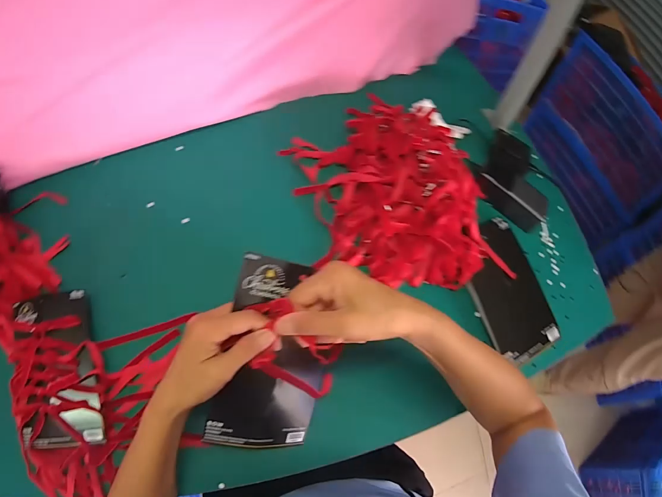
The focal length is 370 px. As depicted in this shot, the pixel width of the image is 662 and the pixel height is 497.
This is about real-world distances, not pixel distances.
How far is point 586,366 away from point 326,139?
1096 mm

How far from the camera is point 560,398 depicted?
3.580ft

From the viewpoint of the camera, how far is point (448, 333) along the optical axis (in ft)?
1.025

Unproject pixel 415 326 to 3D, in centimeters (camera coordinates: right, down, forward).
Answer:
(7.5, 6.6, 30.7)

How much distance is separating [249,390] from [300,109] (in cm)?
44.1

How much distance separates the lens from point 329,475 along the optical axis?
0.458 m

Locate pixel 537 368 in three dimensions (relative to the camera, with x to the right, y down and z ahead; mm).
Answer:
(307, 164, 447)

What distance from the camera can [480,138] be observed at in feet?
1.940

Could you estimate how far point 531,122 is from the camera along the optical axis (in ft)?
4.498

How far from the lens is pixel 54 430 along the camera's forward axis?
29.3 centimetres

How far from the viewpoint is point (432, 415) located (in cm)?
41.8

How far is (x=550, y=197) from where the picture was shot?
57.5cm

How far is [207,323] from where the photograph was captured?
11.96 inches

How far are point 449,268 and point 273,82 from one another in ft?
1.208

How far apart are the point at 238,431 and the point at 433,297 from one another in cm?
29.8

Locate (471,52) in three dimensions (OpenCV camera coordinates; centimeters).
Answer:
(39.0, -50.5, 80.8)
